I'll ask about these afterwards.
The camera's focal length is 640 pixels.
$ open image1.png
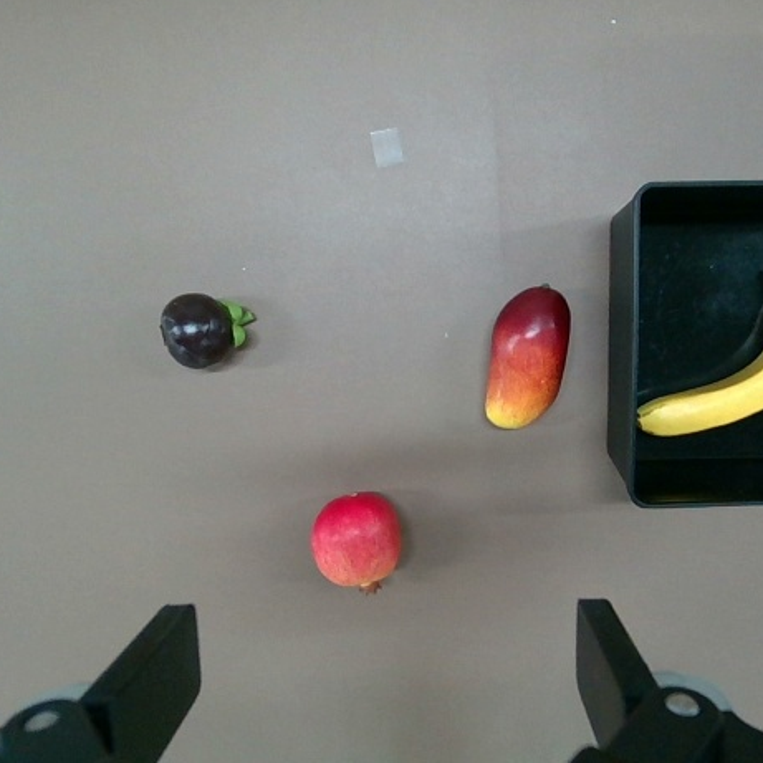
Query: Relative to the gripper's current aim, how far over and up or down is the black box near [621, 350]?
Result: 16.3 centimeters to the right / 4.9 centimeters up
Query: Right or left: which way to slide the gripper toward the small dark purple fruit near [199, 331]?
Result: left
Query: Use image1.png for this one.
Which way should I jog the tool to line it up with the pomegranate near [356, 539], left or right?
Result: left
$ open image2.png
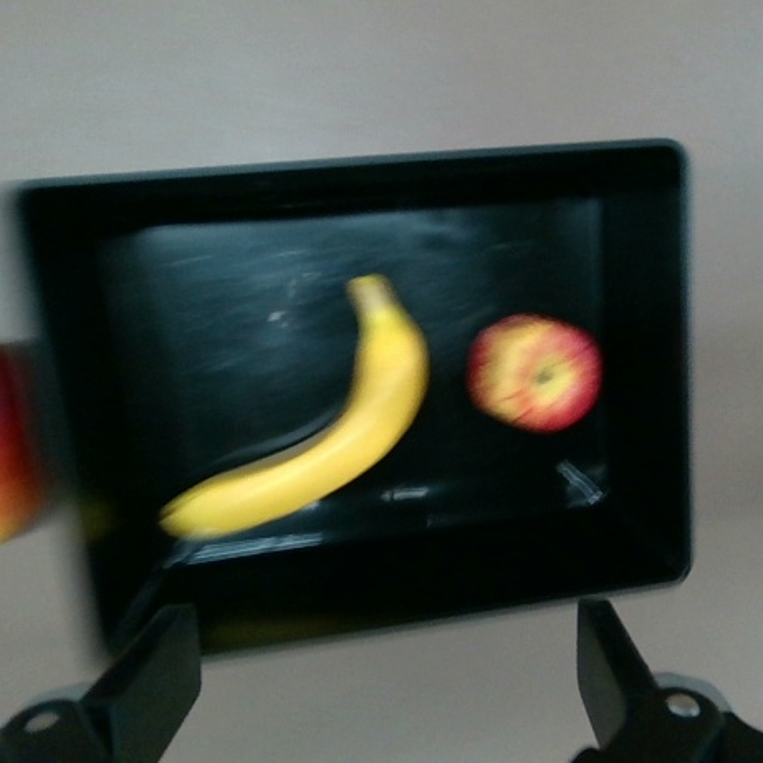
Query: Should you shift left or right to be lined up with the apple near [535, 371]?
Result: right
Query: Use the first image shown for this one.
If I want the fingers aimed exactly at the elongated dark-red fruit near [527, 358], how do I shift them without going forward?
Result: 8.6 centimeters to the right / 4.3 centimeters up
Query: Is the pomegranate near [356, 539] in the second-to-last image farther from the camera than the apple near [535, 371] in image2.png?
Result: yes
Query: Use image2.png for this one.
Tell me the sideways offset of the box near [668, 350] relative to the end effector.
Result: 14.0 centimeters to the right
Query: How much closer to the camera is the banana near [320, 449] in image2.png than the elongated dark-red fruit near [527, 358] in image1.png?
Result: 13.8 centimeters
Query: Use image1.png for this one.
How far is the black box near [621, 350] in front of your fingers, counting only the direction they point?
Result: 36.1 centimeters
